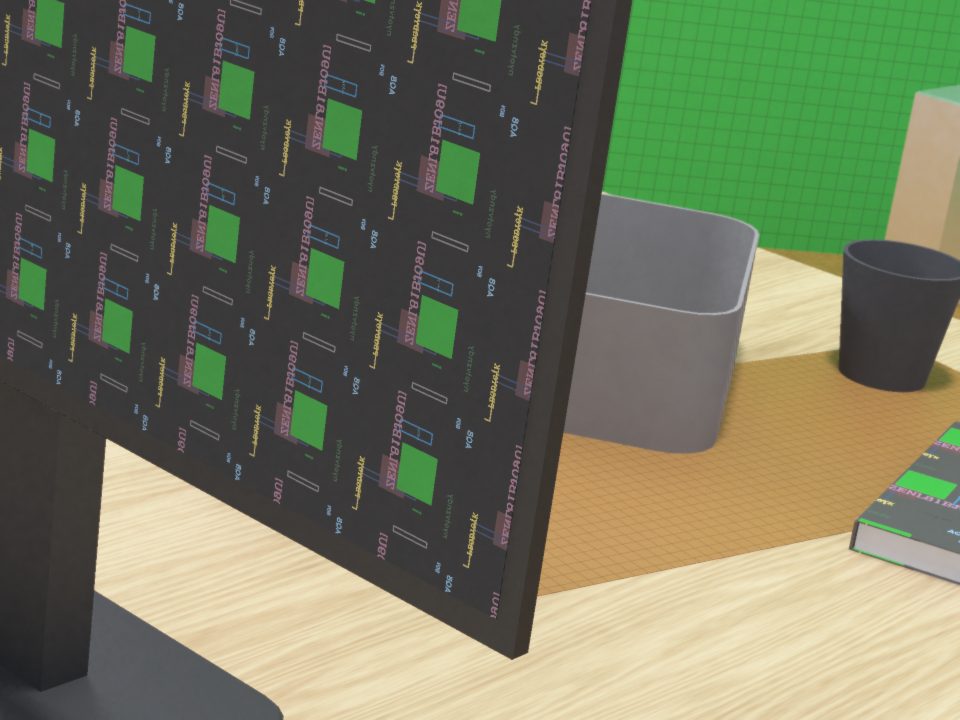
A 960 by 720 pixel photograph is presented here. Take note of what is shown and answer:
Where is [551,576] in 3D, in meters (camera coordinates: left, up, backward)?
(-0.037, -0.112, -1.094)

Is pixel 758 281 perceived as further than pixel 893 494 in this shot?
Yes

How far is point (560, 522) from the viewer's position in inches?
45.65

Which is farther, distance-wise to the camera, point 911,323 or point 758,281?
point 758,281

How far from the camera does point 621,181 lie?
3.837 meters

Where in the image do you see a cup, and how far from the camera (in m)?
(894,312), 1.408 m

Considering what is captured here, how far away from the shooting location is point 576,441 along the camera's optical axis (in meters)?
1.274

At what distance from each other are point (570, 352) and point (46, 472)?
0.295 metres

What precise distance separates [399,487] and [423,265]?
7.9 centimetres

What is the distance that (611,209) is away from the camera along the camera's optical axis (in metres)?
1.471

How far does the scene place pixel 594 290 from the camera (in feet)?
4.895

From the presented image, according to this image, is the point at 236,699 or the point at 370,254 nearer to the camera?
the point at 370,254

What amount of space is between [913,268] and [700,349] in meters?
0.283

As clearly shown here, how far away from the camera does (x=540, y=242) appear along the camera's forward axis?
2.156 ft

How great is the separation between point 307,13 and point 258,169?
61 millimetres

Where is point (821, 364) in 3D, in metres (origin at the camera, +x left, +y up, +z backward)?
(-0.237, -0.003, -1.469)

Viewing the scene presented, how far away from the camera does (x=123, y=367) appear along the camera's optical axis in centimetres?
80.7

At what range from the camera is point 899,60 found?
3832 millimetres
